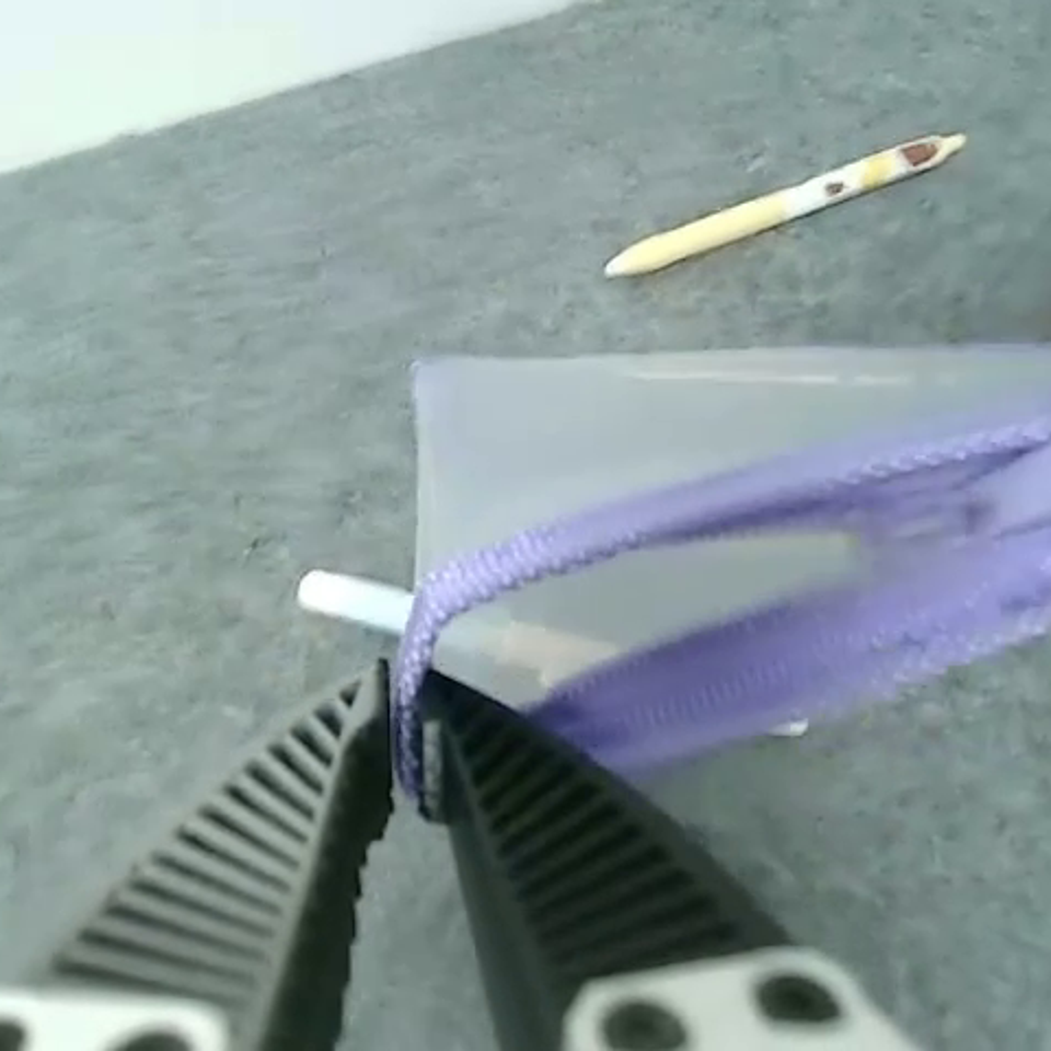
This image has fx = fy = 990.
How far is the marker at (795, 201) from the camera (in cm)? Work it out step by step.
True span ≈ 14.6 cm
Edges: (605, 272), (964, 139)
Span in the image = √((964 − 605)² + (272 − 139)²) = 383 px
Distance from the camera = focal length × true span / span in the image = 990 × 14.6 / 383 = 37.7 cm
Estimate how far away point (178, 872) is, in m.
0.091
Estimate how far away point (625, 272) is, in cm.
34.8
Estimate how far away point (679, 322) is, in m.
0.335
